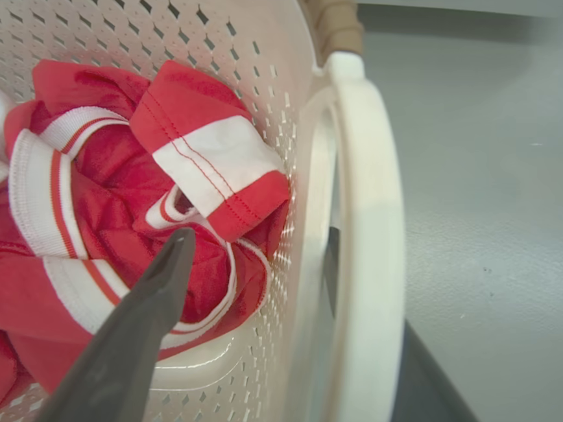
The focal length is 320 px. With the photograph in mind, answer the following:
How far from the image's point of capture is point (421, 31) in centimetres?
22.0

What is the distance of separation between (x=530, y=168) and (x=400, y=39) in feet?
0.385

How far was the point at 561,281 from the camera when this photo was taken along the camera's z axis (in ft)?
0.614

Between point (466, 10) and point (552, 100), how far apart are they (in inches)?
3.15

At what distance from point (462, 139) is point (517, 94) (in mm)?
43

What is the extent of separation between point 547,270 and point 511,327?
4.0 cm

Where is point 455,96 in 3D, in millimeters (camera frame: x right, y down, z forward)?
(111, -73, 211)

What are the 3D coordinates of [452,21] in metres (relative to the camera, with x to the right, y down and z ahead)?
(0.112, -0.124, 0.217)

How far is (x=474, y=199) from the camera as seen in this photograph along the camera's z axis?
0.664 ft

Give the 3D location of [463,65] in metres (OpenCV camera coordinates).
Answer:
(0.117, -0.094, 0.212)

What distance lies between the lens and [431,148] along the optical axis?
211 millimetres

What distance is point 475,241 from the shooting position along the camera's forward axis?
0.200 metres

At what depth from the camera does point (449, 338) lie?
0.194 metres

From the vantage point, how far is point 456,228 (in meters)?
0.203

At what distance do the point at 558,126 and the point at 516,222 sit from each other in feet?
0.209

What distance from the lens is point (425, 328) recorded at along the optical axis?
0.648 ft

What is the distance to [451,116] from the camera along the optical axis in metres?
0.210

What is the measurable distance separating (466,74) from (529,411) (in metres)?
0.206
